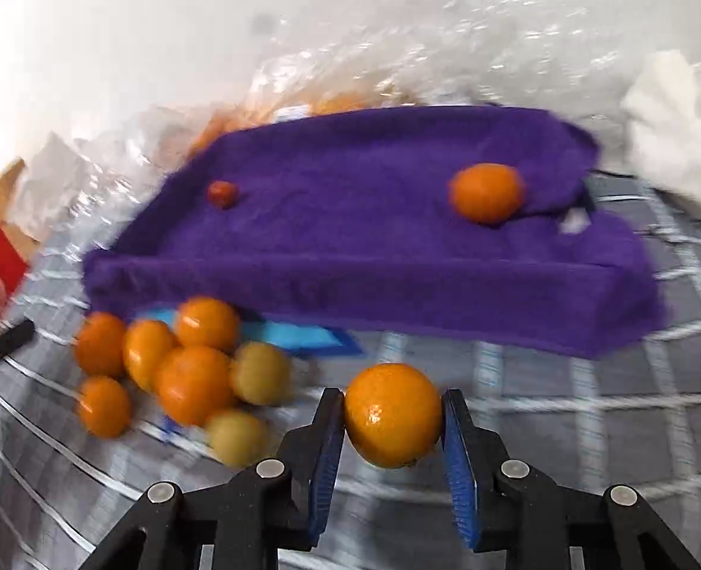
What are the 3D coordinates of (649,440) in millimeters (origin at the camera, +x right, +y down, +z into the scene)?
(114, 59, 96)

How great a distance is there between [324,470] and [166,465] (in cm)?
10.5

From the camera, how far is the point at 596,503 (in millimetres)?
57

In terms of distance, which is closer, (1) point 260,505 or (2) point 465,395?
(1) point 260,505

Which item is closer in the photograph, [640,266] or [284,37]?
[640,266]

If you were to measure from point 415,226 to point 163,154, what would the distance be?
32.3 cm

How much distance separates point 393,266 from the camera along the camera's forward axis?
149 millimetres

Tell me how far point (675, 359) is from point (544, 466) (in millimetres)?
85

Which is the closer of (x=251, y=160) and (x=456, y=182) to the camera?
(x=456, y=182)

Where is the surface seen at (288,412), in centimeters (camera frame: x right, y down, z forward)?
(-2.8, 5.4, 15.1)

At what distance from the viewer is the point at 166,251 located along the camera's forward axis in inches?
10.37

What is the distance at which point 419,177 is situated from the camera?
255 mm

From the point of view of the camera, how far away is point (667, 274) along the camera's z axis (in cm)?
14.6

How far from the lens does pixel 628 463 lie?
9.4 centimetres

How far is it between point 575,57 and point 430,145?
0.204 m

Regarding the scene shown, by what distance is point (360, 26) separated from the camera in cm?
34.8

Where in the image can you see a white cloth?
(695, 140)

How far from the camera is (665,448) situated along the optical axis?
9.1 cm

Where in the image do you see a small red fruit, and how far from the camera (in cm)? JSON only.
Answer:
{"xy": [222, 194], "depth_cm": 28.0}

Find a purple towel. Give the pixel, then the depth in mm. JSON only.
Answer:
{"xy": [374, 235], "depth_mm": 217}
